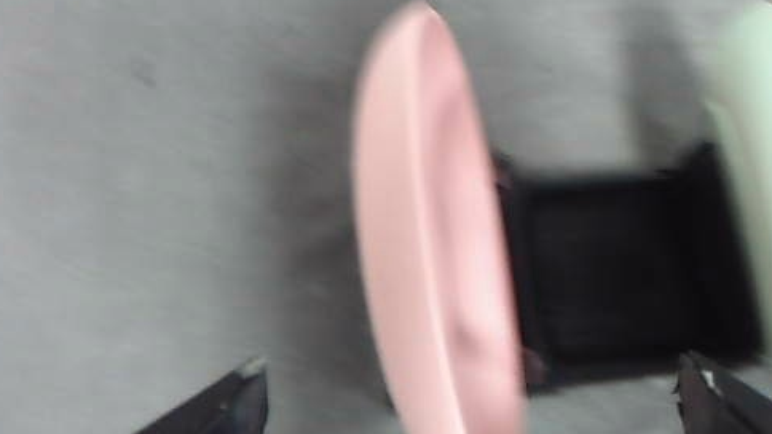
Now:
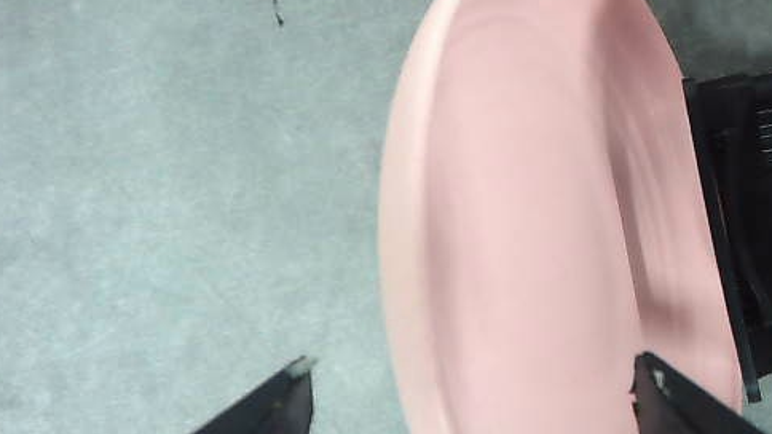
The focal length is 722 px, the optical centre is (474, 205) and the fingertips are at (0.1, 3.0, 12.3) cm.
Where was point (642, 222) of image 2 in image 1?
[463, 267]
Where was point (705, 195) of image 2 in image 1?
[511, 255]
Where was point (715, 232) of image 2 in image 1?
[516, 281]
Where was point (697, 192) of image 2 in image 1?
[506, 252]
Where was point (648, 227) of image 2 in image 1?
[468, 271]
